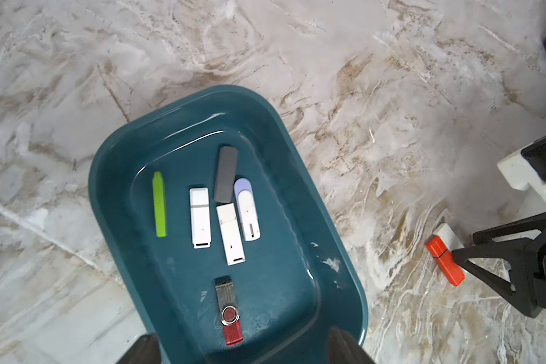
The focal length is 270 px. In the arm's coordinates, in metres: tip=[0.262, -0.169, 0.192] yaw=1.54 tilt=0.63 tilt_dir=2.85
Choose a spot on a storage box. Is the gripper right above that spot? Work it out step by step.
Storage box: at (281, 267)
Going straight down, the gripper lands at: (213, 270)
Gap right in the picture ~ 0.070 m
Gap up in the picture ~ 0.001 m
Picture right, in the arm's axes = (cos(yaw), sin(yaw)) = (cos(1.54), sin(1.54)) = (0.031, 1.000)
Picture up, in the arm's axes = (-sin(yaw), cos(yaw)) = (-1.000, 0.031)
Move = gap right * picture right + gap up * picture up = 0.070 * (0.031, 1.000) + 0.001 * (-1.000, 0.031) = (0.001, 0.070) m
New position = tip + move = (0.262, -0.169) + (0.001, 0.070) = (0.263, -0.099) m
Distance to move = sqrt(0.001**2 + 0.070**2) = 0.070 m
Lined up (within 0.02 m)? 0.070 >= 0.02, so no
